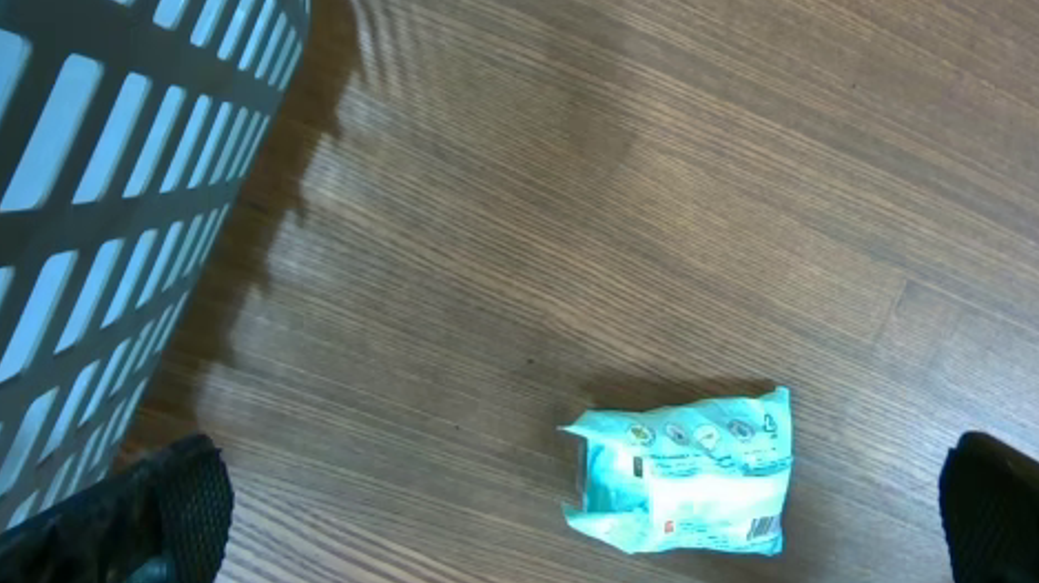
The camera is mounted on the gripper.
Question: Hey, how wide's the teal packet, in cm?
Answer: 6.2 cm

Question: Along the viewing direction, how far away is the teal packet, in cm?
Answer: 31.8 cm

Question: Can you estimate how long the teal packet is, in cm?
Answer: 9.7 cm

